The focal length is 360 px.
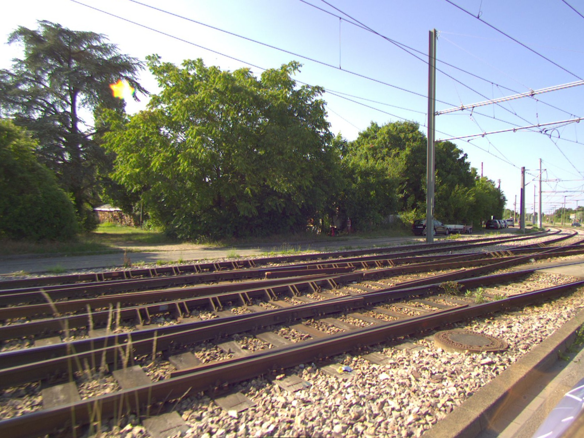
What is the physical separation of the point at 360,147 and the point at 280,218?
26.1 meters

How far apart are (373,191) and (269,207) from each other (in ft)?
54.1

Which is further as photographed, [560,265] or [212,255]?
[212,255]

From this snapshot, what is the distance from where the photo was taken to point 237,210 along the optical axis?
20.1 m

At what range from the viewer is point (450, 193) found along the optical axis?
4014cm

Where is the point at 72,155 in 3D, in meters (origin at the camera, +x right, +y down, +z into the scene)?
(-14.20, -3.95, 23.16)

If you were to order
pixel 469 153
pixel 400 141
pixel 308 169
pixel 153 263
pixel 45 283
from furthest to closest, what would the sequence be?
pixel 400 141, pixel 469 153, pixel 308 169, pixel 153 263, pixel 45 283

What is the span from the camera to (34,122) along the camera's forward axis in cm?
2298

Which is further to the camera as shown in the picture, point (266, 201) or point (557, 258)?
point (266, 201)

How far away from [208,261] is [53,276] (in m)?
4.24

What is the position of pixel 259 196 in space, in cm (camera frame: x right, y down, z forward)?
(-186, -120, 2050)

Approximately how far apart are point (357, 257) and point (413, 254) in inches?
148

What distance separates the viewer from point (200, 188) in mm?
18316

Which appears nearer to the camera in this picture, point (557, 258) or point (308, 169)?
point (557, 258)

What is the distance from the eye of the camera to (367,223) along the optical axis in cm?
3035

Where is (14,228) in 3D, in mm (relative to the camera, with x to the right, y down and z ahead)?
(-10406, 336, 13416)

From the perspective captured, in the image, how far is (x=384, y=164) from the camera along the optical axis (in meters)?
38.6

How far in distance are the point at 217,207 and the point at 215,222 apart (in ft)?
2.62

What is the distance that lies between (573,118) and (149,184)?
20.4m

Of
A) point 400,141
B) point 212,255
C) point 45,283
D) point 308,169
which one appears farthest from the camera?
point 400,141

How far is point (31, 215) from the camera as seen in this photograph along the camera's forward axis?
13.6 meters

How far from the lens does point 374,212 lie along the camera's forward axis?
30703mm

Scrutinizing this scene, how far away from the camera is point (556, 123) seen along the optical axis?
16.9 m
